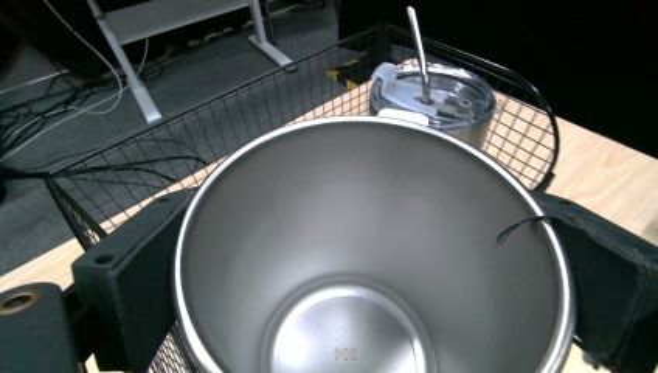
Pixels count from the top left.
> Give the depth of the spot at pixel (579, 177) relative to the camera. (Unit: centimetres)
Approximately 40.2 cm
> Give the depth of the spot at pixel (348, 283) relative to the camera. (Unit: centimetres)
Approximately 12.1 cm
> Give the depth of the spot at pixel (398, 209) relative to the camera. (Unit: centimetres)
Approximately 10.9 cm
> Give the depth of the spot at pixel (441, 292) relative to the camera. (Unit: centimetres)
Approximately 10.3 cm
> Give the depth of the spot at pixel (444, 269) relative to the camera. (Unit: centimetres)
Approximately 10.2 cm
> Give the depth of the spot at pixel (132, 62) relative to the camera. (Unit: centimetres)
Approximately 183.9 cm
